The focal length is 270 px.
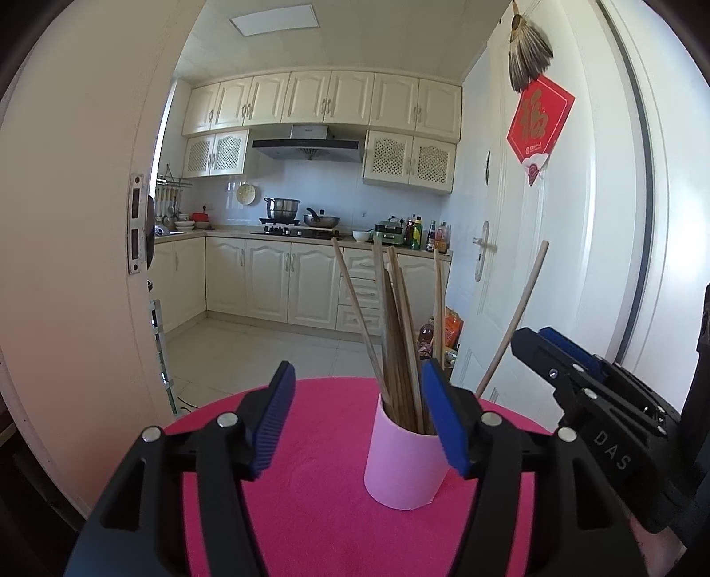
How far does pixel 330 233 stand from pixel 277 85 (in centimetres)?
152.8

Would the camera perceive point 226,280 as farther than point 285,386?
Yes

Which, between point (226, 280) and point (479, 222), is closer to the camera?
point (479, 222)

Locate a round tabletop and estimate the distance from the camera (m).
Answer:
[311, 488], 0.222 m

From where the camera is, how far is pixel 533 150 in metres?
0.615

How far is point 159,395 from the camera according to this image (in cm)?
36.4

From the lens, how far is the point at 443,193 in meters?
2.235

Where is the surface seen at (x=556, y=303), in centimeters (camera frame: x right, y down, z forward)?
(46.9, 1.4, 52.6)

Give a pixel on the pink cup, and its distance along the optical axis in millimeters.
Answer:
(406, 462), 186 millimeters

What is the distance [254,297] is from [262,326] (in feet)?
0.874

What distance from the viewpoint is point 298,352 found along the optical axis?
6.483 ft

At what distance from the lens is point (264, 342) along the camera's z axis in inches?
80.70

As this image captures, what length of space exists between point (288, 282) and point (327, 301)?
13.96 inches

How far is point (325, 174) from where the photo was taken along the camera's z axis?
2.383 metres

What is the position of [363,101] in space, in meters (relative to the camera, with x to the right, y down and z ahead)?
(0.037, -1.640, 1.869)

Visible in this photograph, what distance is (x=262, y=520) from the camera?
0.569 feet

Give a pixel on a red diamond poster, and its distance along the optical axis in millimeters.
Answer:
(539, 120), 549 millimeters

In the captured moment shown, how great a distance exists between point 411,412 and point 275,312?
7.109ft

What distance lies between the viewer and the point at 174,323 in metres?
1.805

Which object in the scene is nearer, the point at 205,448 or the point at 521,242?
the point at 205,448
